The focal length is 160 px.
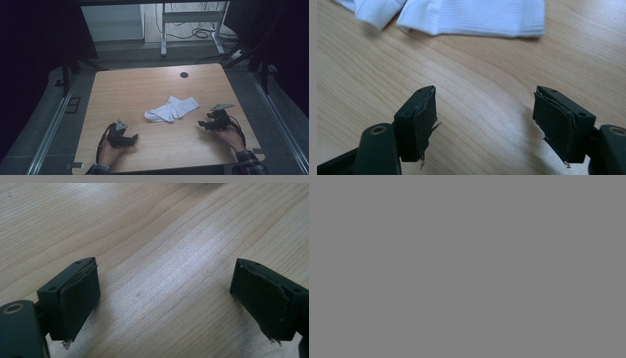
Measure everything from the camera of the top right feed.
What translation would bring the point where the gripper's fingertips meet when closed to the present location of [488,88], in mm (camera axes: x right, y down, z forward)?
(5, -6, 17)

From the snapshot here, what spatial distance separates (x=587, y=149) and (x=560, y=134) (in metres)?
0.011

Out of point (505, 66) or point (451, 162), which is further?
point (505, 66)

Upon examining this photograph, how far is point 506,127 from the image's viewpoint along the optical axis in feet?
0.378

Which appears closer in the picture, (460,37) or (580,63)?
(580,63)

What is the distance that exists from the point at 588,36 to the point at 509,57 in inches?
2.87

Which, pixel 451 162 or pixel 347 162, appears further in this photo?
pixel 451 162

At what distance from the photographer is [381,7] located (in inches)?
6.32

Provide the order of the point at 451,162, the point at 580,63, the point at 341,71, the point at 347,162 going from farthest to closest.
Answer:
the point at 341,71 → the point at 580,63 → the point at 451,162 → the point at 347,162

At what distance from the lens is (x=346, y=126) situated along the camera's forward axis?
0.427 feet

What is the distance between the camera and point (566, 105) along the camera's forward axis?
72 mm

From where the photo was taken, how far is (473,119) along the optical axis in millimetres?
121

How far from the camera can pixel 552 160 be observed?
0.338 feet

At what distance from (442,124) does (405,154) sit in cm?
5.2

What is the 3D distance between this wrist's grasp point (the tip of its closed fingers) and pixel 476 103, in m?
0.015

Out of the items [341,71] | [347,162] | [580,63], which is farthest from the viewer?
[341,71]

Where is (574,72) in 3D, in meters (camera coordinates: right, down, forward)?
(0.084, -0.012, 0.127)

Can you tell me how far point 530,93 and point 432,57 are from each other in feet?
0.306

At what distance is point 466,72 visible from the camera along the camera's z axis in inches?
5.47

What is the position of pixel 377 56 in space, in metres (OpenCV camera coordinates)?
(-0.094, -0.031, 0.159)

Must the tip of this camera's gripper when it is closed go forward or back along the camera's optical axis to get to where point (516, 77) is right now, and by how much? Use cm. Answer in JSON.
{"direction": "forward", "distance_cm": 1.9}

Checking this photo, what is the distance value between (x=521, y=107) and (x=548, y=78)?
33mm

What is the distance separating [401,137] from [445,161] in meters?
0.054

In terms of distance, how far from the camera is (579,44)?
138 mm

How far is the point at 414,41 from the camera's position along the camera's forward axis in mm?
162

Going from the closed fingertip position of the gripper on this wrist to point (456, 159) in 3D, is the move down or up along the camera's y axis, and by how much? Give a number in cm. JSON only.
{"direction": "down", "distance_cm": 4.4}

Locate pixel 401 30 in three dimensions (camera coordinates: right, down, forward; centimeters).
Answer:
(-7.6, -6.1, 17.1)
